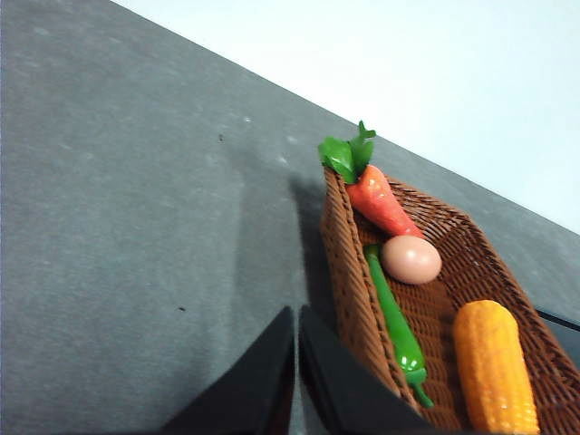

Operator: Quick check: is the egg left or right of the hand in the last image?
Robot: right
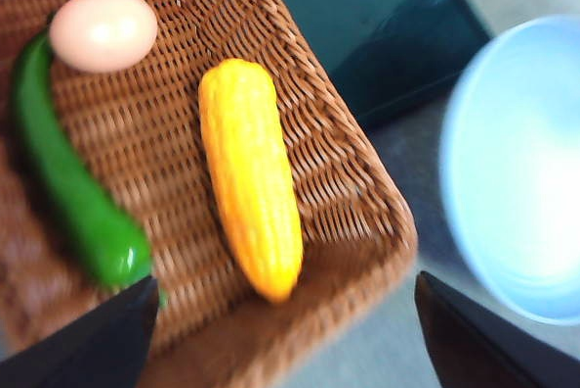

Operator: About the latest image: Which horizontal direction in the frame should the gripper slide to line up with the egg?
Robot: left
